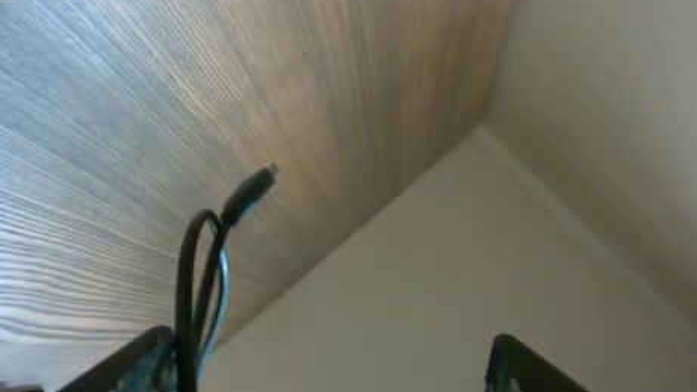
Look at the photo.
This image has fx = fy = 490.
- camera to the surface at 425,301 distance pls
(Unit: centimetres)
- It's roughly 90 centimetres from the lens.
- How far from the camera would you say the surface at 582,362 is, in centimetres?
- About 83 centimetres from the camera.
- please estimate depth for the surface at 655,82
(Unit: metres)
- Maybe 0.54 metres.
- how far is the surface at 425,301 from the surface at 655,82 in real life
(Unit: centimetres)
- About 52 centimetres.
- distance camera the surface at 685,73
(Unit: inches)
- It's roughly 20 inches from the lens.
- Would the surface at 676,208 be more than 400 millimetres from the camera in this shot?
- Yes.
